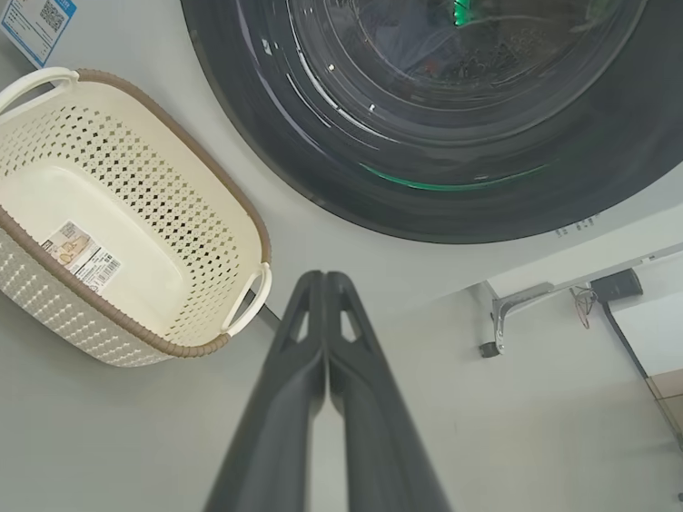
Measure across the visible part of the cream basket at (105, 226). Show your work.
Real span ≈ 25.0 cm
Edges: (26, 309), (191, 138)
Apparent span = √((191 − 26)² + (309 − 138)²) = 238 px
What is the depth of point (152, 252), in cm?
59.1
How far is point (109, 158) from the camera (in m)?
0.54
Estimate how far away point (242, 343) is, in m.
0.66
